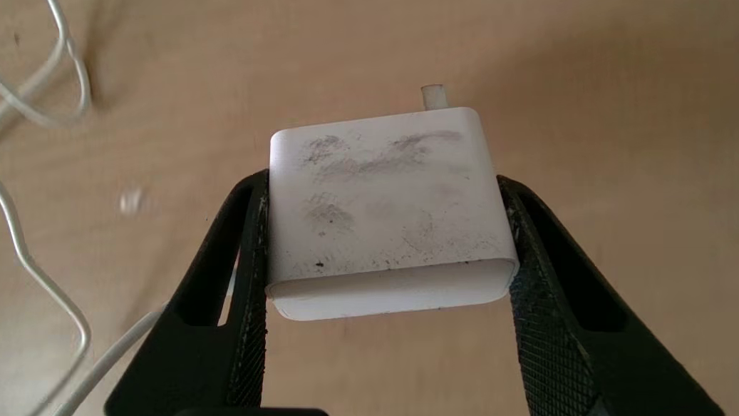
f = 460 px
### what depth is pixel <15, 160> at
(Unit: mm)
188 millimeters

### Work out how far pixel <253, 21> is from the camera's viewpoint. (Unit: mm)
183 millimeters

### Please tell me the depth of pixel <482, 246> as seen from the camera. (Unit: mm)
111 millimeters

### So how far away from us is pixel <544, 377> in this picture? (Unit: mm)
97 millimeters

